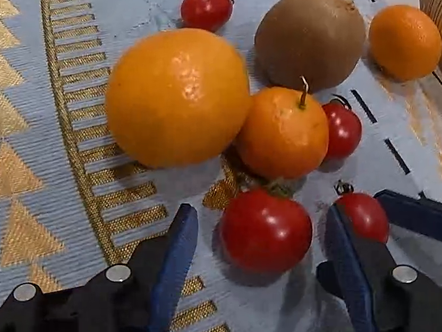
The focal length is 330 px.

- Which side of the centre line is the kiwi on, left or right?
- right
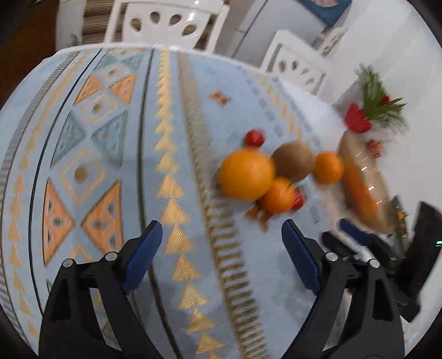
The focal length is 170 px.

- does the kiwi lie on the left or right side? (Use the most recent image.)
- right
